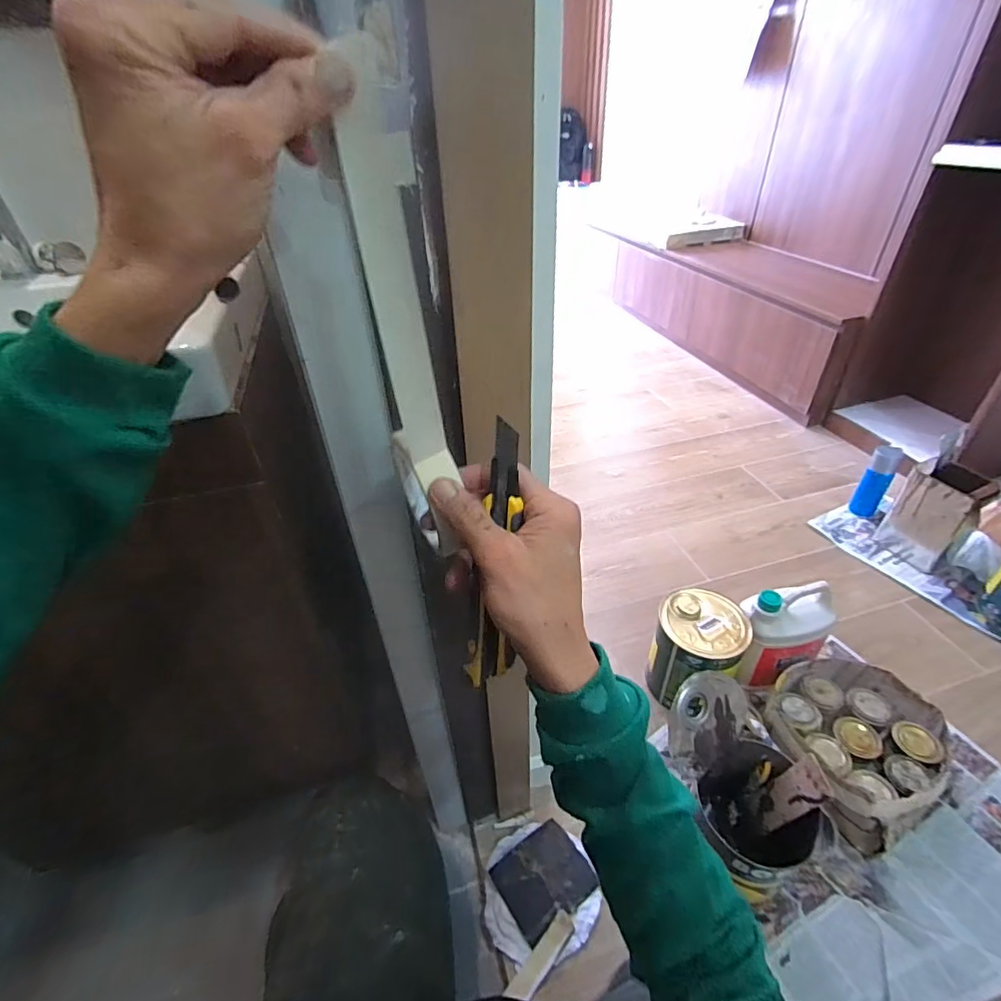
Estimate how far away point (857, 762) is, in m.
0.87
